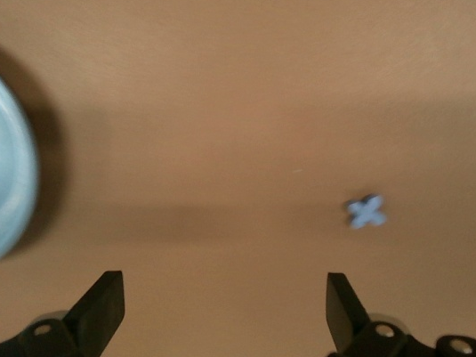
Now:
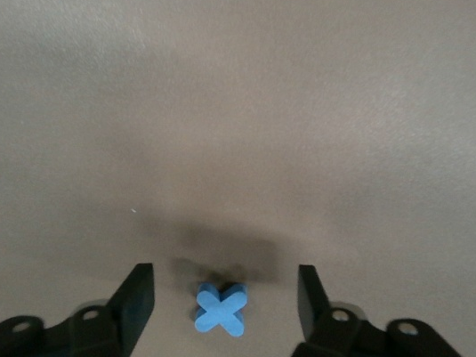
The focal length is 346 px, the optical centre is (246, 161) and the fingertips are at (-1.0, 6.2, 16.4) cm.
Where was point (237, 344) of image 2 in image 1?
[384, 228]
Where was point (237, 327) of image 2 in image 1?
[380, 217]
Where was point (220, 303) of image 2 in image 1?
[364, 207]
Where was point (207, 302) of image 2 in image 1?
[355, 210]
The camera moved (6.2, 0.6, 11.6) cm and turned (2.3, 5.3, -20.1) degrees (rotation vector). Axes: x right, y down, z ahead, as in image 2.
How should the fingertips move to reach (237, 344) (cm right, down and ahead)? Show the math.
Match in image 1: (384, 228)
Lens distortion: small
Corrected for the turn = (384, 228) rotated by (-2.3, -5.3, 20.1) degrees = (317, 277)
Disparity in x = 317 - 237 = 80 px
Pixels from centre = 317 - 246 = 71 px
Depth = (focal length * move right - pixels from centre * move ahead) / disparity = (346 * 6.2 - 71 * 11.6) / 80 = (2145.2 - 823.6) / 80 = 1321.6 / 80 = 16.5 cm
Right of the camera = (x - centre x) * depth / focal length = (237 - 246) * 16.5 / 346 = -0.4 cm
Down from the camera = (y - centre y) * depth / focal length = (344 - 161) * 16.5 / 346 = 8.7 cm
From the fingertips = (right, down, depth) - fingertips = (-0.4, 8.7, 16.5) - (-1.0, 6.2, 16.4) = (0.6, 2.5, 0.1) cm
Between the fingers? no
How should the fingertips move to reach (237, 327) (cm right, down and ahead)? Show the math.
Match in image 1: (380, 217)
Lens distortion: small
Corrected for the turn = (380, 217) rotated by (-2.3, -5.3, 20.1) degrees = (317, 266)
Disparity in x = 317 - 237 = 80 px
Pixels from centre = 317 - 246 = 71 px
Depth = (focal length * move right - pixels from centre * move ahead) / disparity = (346 * 6.2 - 71 * 11.6) / 80 = (2145.2 - 823.6) / 80 = 1321.6 / 80 = 16.5 cm
Right of the camera = (x - centre x) * depth / focal length = (237 - 246) * 16.5 / 346 = -0.4 cm
Down from the camera = (y - centre y) * depth / focal length = (327 - 161) * 16.5 / 346 = 7.9 cm
From the fingertips = (right, down, depth) - fingertips = (-0.4, 7.9, 16.5) - (-1.0, 6.2, 16.4) = (0.6, 1.7, 0.1) cm
Between the fingers? no
